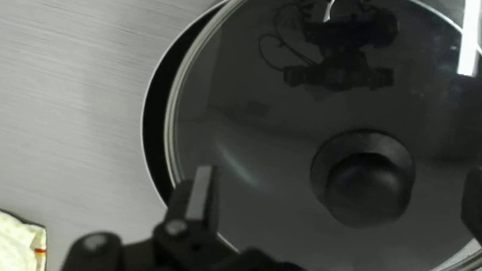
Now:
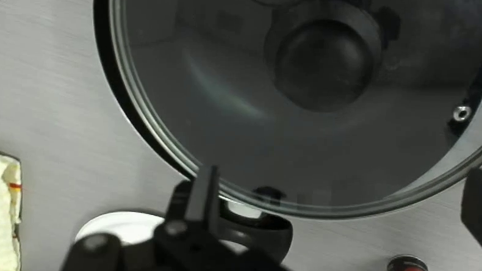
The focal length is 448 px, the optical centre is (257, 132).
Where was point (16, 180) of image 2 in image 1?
[42, 245]
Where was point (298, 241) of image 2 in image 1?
out of view
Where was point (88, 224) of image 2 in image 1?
out of view
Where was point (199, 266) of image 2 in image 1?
on the gripper
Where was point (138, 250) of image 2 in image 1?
on the gripper
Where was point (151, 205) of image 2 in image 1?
hidden
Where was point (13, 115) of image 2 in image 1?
[40, 186]
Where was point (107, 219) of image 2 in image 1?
out of view
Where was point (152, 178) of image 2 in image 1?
hidden
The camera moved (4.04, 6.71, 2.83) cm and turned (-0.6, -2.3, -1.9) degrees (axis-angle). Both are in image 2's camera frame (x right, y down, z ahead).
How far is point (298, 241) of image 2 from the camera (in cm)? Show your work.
Match in image 1: out of view, so can't triangulate
Estimated depth: about 49.3 cm
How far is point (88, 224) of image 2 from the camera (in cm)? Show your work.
Match in image 1: out of view, so can't triangulate
Estimated depth: about 54.0 cm
